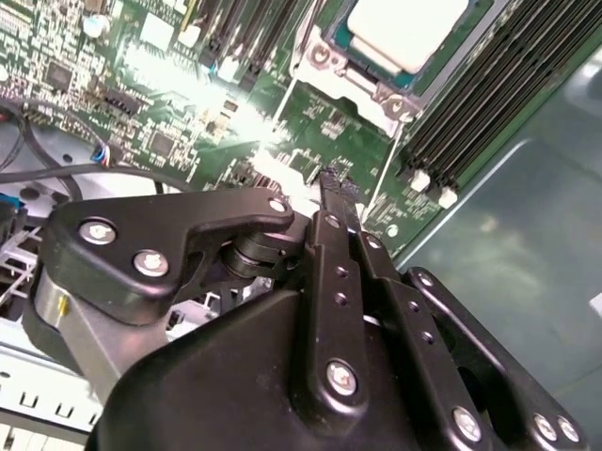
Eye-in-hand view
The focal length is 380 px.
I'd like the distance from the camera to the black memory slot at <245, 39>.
about 17 cm
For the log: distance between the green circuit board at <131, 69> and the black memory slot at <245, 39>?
about 6 cm
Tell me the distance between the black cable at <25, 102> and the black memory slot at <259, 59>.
about 13 cm
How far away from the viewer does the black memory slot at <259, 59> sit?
about 18 cm
